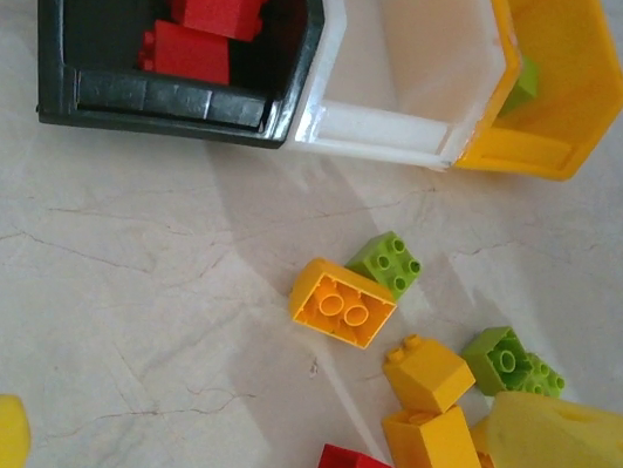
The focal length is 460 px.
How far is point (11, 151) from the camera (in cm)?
21.7
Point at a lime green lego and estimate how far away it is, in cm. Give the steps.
Position in the image: (383, 260)
Edge pixels: (365, 245), (408, 288)
Span in the image = √((408 - 365)² + (288 - 245)²) = 61 px
Real span ≈ 3.5 cm
Distance = focal length · real span / span in the image = 460 · 3.5 / 61 = 26.4 cm
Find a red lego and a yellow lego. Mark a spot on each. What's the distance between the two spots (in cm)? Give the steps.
Red lego: at (175, 49), depth ≈ 22.6 cm
Yellow lego: at (334, 300), depth ≈ 24.3 cm
Offset across the image ≈ 15.0 cm
Depth offset = 24.3 - 22.6 = 1.7 cm
Distance = √(offset across the image² + depth offset²) = √(15.0² + 1.7²) = 15.1 cm
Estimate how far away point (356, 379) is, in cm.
26.3
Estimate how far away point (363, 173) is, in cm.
30.2
